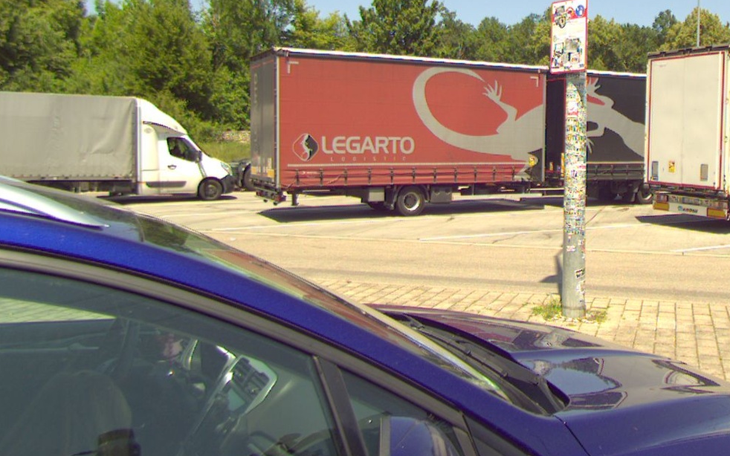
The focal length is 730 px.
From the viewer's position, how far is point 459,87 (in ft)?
63.4

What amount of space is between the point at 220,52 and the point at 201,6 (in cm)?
333

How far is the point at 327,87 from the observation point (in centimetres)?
1800

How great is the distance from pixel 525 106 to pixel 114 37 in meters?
29.6

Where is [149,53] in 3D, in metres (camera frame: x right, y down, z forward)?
(-10.53, -8.41, 37.94)

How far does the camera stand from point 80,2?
157 feet

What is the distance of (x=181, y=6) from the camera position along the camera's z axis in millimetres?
44297

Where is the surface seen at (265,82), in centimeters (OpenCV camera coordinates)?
(-233, -335, 1790)

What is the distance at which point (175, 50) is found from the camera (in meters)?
38.8

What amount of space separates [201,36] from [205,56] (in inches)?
56.0

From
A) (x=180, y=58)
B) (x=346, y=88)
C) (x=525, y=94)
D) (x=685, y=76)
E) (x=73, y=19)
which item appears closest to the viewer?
(x=685, y=76)

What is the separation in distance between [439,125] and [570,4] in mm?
13186

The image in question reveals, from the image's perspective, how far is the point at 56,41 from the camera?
42960 millimetres

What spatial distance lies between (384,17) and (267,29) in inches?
274

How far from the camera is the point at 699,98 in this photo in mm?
15130

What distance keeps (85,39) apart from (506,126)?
33510 millimetres

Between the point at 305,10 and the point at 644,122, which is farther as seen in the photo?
the point at 305,10

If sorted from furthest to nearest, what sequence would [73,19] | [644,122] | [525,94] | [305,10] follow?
[73,19] > [305,10] > [525,94] > [644,122]

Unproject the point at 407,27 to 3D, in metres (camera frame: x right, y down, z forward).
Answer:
(2.57, -11.54, 43.34)

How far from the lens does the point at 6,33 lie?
131 ft

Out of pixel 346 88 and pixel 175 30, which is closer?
pixel 346 88

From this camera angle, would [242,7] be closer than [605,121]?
No

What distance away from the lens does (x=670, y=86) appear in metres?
16.0
